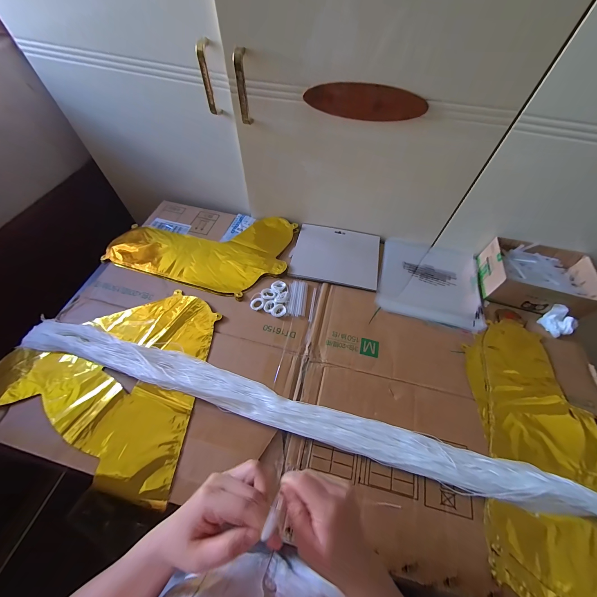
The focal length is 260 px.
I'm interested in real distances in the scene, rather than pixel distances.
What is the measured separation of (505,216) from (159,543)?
0.80m

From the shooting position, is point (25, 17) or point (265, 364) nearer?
point (265, 364)

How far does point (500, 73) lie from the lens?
2.458ft

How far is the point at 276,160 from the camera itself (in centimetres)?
59.1

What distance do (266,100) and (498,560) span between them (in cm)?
80.5

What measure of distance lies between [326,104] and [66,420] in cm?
66.6

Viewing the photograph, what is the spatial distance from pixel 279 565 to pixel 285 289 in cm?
42.6

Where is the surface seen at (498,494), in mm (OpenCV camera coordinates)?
(278, 272, 357)

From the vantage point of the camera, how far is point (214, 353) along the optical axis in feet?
1.53

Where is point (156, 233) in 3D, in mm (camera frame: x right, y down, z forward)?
(-345, -158, 624)

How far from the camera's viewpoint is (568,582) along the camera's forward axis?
1.099 ft

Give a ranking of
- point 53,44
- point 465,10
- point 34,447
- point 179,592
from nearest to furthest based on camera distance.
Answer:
point 179,592
point 34,447
point 53,44
point 465,10

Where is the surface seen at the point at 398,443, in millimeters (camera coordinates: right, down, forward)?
(151, 219, 388)

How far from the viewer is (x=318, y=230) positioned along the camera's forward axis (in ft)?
2.09

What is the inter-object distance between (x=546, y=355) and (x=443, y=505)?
34.3 centimetres

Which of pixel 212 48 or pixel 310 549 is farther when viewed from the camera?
pixel 212 48

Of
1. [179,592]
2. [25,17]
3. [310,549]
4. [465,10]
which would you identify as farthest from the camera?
[465,10]

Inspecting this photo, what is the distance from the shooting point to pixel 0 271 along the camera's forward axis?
724mm

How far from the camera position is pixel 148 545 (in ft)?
0.83

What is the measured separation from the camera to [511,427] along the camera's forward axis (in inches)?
16.39

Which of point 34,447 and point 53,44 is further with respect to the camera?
point 53,44

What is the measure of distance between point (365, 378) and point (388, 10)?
3.581ft

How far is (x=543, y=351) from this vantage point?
0.49m
